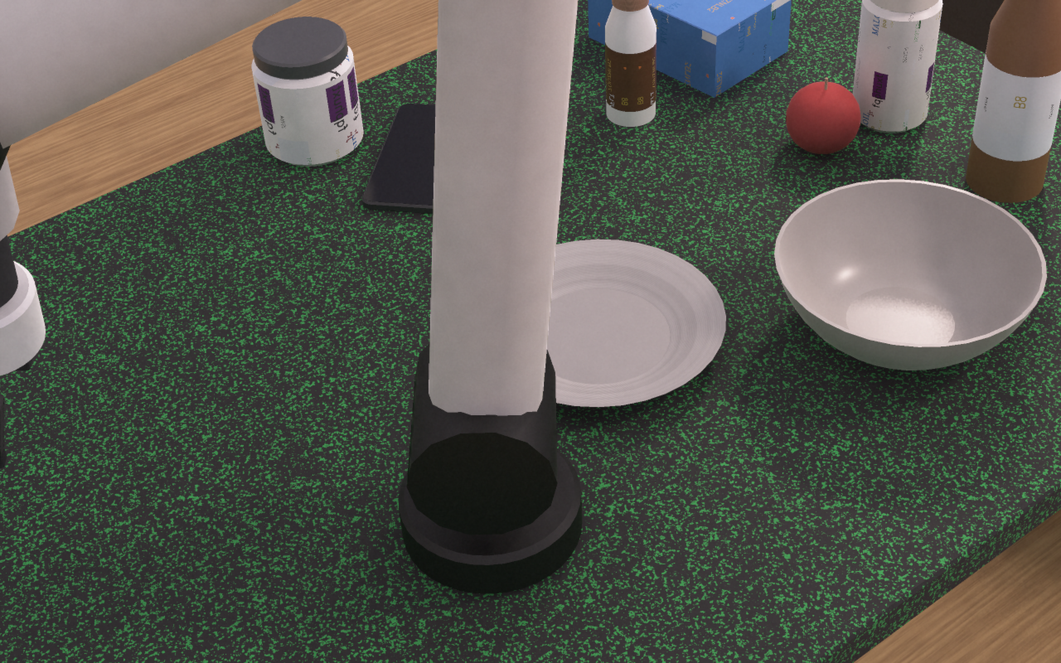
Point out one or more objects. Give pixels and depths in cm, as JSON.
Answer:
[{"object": "bowl", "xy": [909, 272], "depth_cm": 120.6}, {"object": "jar", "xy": [307, 91], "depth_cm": 130.1}]

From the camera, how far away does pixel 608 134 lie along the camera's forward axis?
53.96 inches

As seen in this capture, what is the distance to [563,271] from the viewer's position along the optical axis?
121.9 cm

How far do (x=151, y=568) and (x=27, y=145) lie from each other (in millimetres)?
1614

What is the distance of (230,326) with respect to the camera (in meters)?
1.21

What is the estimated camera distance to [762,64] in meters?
1.43

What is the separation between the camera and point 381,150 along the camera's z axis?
53.31 inches

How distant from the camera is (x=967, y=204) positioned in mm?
1187

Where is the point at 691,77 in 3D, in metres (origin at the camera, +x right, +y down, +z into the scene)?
(0.140, -0.220, 1.412)

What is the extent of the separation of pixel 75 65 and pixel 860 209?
25.01 inches

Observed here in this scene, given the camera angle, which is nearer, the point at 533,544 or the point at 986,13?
the point at 533,544

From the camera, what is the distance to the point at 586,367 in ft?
3.77

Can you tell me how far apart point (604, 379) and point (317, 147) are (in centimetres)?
35.2

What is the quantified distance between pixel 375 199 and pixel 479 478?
1.362ft

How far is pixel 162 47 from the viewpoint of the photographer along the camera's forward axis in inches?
30.18

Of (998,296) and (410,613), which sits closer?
(410,613)

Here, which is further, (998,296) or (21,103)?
(998,296)

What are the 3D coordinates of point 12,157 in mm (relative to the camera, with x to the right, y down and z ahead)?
(-785, -263, 2471)
